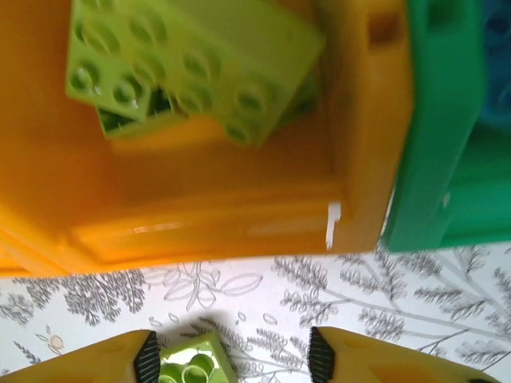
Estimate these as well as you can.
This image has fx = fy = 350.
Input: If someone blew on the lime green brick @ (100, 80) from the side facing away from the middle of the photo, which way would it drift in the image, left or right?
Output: right
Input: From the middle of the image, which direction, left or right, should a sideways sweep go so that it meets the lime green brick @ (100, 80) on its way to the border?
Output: left
